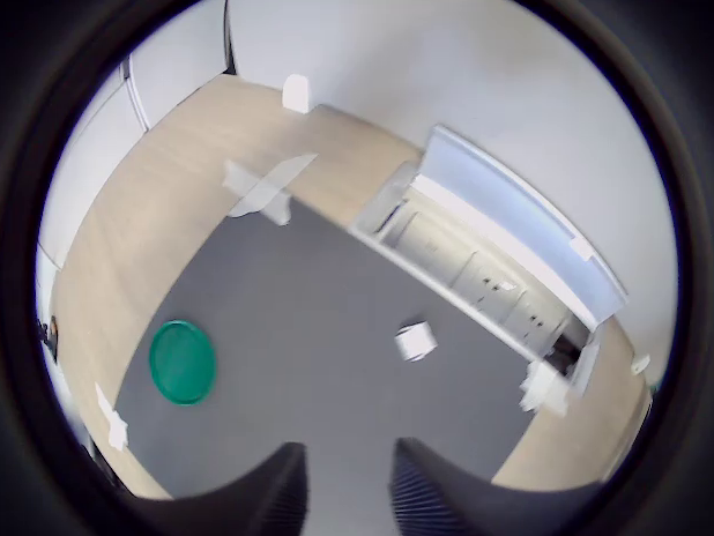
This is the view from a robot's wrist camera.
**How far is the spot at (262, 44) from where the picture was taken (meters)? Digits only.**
0.292

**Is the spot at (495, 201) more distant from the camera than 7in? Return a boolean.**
True

